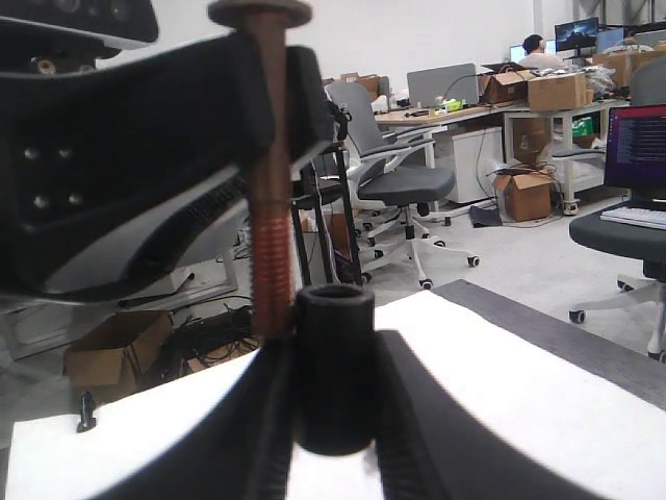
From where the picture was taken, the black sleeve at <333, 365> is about 0.3 feet away.
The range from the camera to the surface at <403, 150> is 8.7 feet.
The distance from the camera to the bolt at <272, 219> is 0.3 feet.
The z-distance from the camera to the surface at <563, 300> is 7.1 feet.
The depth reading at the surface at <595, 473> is 1.4 feet.
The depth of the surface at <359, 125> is 8.3 feet.
